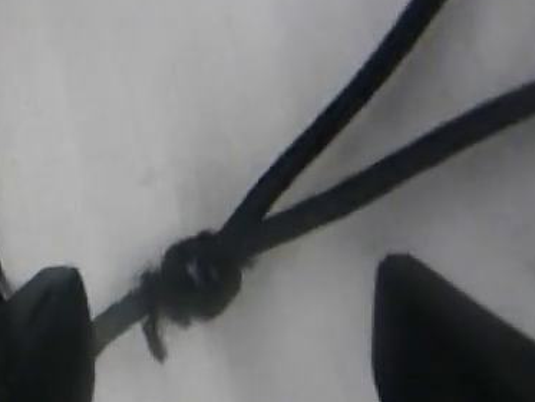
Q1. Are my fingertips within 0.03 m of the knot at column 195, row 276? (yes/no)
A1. No

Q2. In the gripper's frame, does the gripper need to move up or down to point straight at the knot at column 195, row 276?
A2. Down

